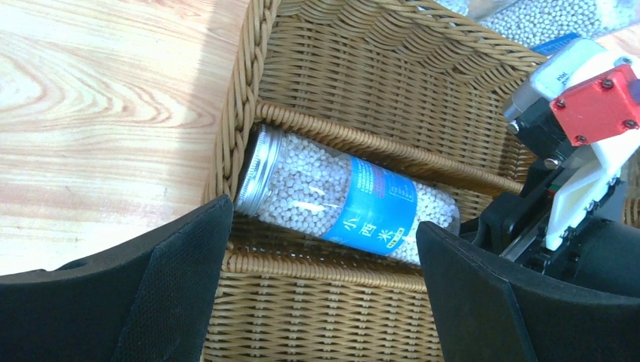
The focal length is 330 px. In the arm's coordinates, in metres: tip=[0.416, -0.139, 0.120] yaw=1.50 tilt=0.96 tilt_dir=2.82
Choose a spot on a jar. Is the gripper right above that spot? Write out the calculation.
Jar: at (316, 191)
Where the gripper would land: (300, 218)
Error right in the picture ≈ 0.009 m
Error up in the picture ≈ 0.016 m
Picture right, in the arm's axes = (cos(yaw), sin(yaw)) = (cos(1.50), sin(1.50)) = (0.071, 0.997)
Picture up, in the arm's axes = (-sin(yaw), cos(yaw)) = (-0.997, 0.071)
Move = error right × picture right + error up × picture up = 0.009 × (0.071, 0.997) + 0.016 × (-0.997, 0.071) = (-0.015, 0.010) m
Goal = tip + move = (0.416, -0.139) + (-0.015, 0.010) = (0.401, -0.129) m
Distance to move = √((-0.015)² + 0.010²) = 0.018 m
Lined up (within 0.02 m)? 0.018 < 0.02, so yes
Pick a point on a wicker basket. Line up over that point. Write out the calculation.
Wicker basket: at (379, 75)
Where the gripper would land: (300, 218)
Error right in the picture ≈ 0.076 m
Error up in the picture ≈ 0.113 m
Picture right, in the arm's axes = (cos(yaw), sin(yaw)) = (cos(1.50), sin(1.50)) = (0.071, 0.997)
Picture up, in the arm's axes = (-sin(yaw), cos(yaw)) = (-0.997, 0.071)
Move = error right × picture right + error up × picture up = 0.076 × (0.071, 0.997) + 0.113 × (-0.997, 0.071) = (-0.107, 0.084) m
Goal = tip + move = (0.416, -0.139) + (-0.107, 0.084) = (0.309, -0.055) m
Distance to move = √((-0.107)² + 0.084²) = 0.136 m
Already lined up (within 0.02 m)? 0.136 ≥ 0.02, so no
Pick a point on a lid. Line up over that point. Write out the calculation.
Lid: at (254, 188)
Where the gripper would land: (300, 218)
Error right in the picture ≈ -0.026 m
Error up in the picture ≈ 0.017 m
Picture right, in the arm's axes = (cos(yaw), sin(yaw)) = (cos(1.50), sin(1.50)) = (0.071, 0.997)
Picture up, in the arm's axes = (-sin(yaw), cos(yaw)) = (-0.997, 0.071)
Move = error right × picture right + error up × picture up = -0.026 × (0.071, 0.997) + 0.017 × (-0.997, 0.071) = (-0.019, -0.025) m
Goal = tip + move = (0.416, -0.139) + (-0.019, -0.025) = (0.397, -0.164) m
Distance to move = √((-0.019)² + (-0.025)²) = 0.031 m
Already lined up (within 0.02 m)? 0.031 ≥ 0.02, so no
